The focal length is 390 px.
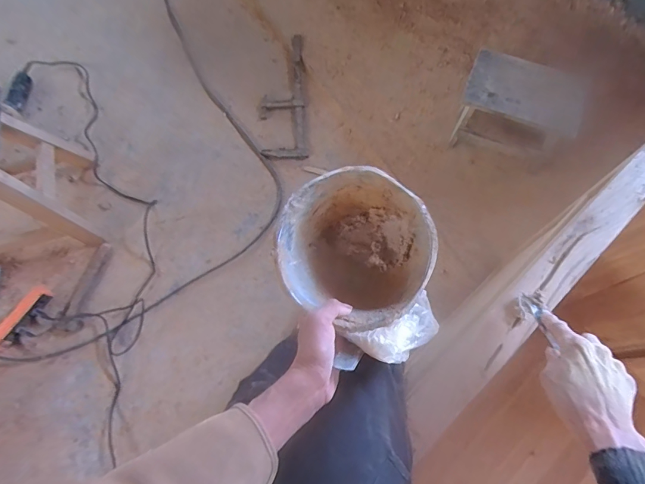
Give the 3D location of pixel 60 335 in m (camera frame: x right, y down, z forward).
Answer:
(-0.767, 0.276, 1.226)

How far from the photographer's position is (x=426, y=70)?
1.487 m

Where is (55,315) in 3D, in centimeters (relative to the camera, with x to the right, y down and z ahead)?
(-81.0, 22.3, 127.1)

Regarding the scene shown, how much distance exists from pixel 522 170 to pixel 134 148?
1388 millimetres

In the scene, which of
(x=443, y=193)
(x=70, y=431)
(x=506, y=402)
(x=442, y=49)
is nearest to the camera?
(x=506, y=402)

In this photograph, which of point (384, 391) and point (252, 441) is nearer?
point (252, 441)

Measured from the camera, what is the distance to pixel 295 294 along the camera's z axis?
0.444 meters

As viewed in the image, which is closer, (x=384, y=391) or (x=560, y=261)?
(x=384, y=391)

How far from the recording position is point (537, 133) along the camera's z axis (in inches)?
48.33

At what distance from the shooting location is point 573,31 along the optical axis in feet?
5.050

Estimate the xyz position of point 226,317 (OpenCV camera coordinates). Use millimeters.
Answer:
(-291, 236, 1238)

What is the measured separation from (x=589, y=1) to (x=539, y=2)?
0.659 ft

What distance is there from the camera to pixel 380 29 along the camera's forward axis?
1.589 m

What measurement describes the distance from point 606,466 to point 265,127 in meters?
1.422

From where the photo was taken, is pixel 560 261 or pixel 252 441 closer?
pixel 252 441

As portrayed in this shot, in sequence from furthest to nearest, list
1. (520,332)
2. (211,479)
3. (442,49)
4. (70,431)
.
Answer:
1. (442,49)
2. (70,431)
3. (520,332)
4. (211,479)

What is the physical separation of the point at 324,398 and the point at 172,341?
94.2 cm

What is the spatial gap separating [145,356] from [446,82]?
140.6cm

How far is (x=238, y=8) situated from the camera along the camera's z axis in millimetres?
1706

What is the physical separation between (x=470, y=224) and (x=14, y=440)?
1.517 metres

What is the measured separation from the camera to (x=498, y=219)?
4.166ft

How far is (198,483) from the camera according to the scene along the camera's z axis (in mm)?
317

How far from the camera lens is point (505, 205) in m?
1.275
